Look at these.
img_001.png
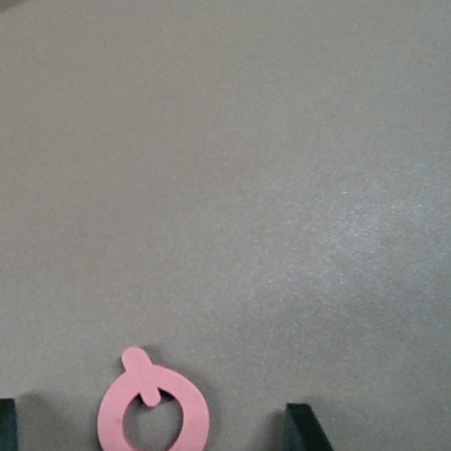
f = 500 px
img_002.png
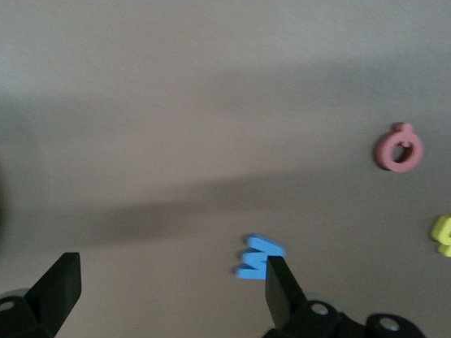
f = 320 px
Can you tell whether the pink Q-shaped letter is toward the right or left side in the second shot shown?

Right.

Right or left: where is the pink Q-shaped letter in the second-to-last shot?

Left.

